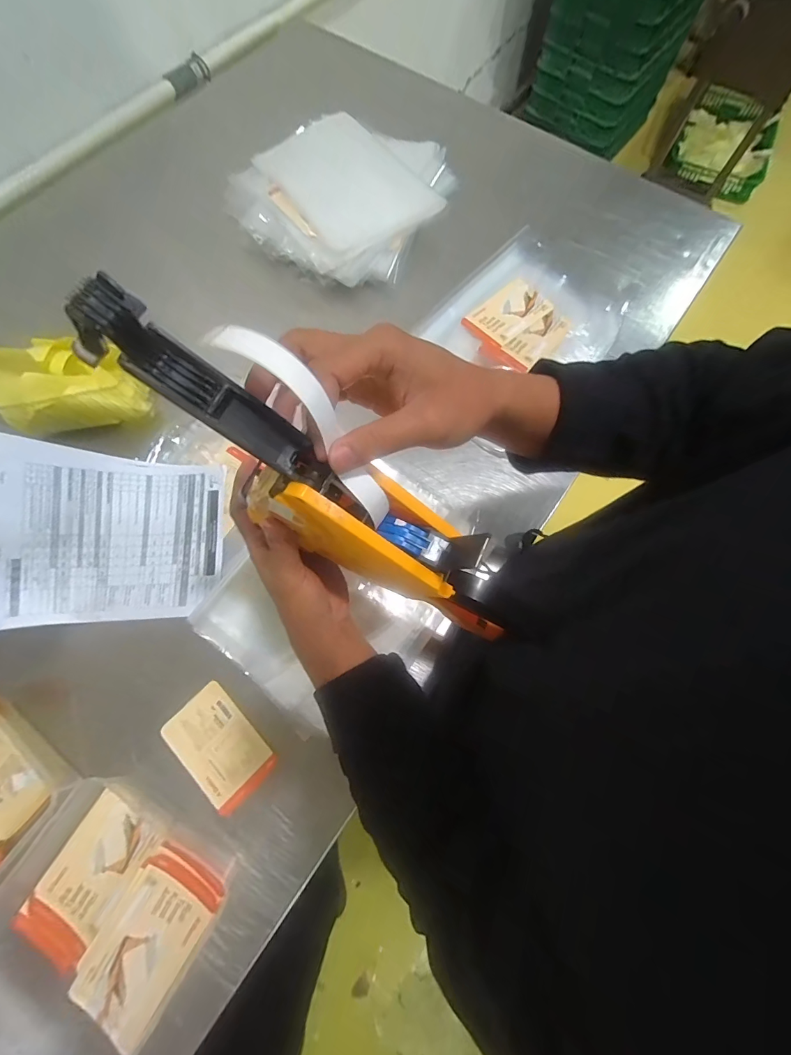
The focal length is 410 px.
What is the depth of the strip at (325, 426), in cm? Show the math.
Edge pixels: (219, 326), (388, 511)
Physical size: about 13.8 cm
Size in pixels = sqrt((388 - 219)^2 + (511 - 326)^2) = 251 px
Distance = focal length * physical size / size in pixels = 410 * 13.8 / 251 = 22.5 cm
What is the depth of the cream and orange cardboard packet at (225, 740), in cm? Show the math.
Edge pixels: (184, 705), (253, 791)
Physical size: about 13.2 cm
Size in pixels = sqrt((253 - 184)^2 + (791 - 705)^2) = 110 px
Distance = focal length * physical size / size in pixels = 410 * 13.2 / 110 = 49.2 cm
